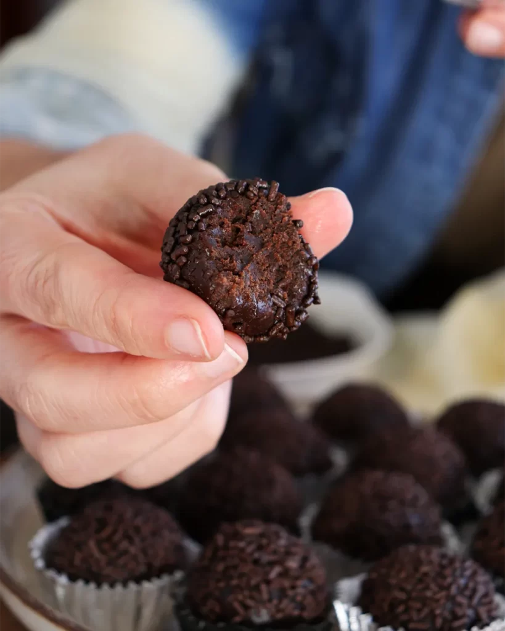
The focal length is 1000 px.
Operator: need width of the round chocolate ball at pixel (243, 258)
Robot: 0.029m
